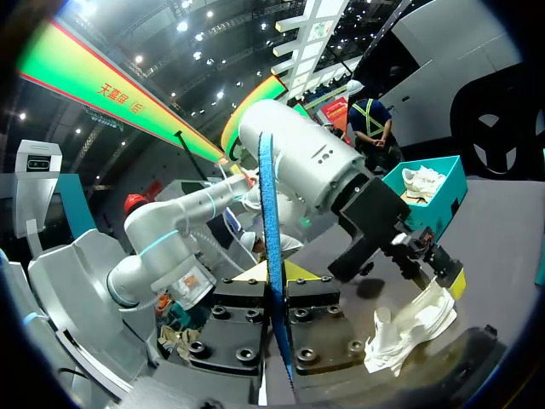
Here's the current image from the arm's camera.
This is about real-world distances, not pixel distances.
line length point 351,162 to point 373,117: 1991 mm
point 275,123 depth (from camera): 229 mm
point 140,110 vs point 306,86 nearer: point 140,110
